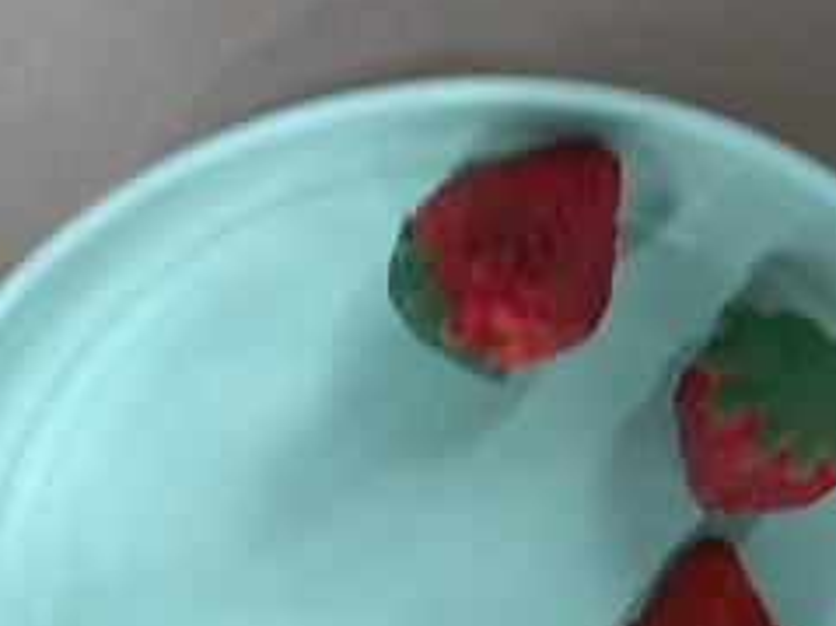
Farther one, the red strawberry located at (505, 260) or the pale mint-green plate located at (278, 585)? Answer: Seen from the camera, of the red strawberry located at (505, 260) and the pale mint-green plate located at (278, 585) the further one is the pale mint-green plate.
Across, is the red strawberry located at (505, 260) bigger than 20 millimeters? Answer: yep
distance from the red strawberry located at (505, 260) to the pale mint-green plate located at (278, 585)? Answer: The red strawberry located at (505, 260) and the pale mint-green plate located at (278, 585) are 3 inches apart.
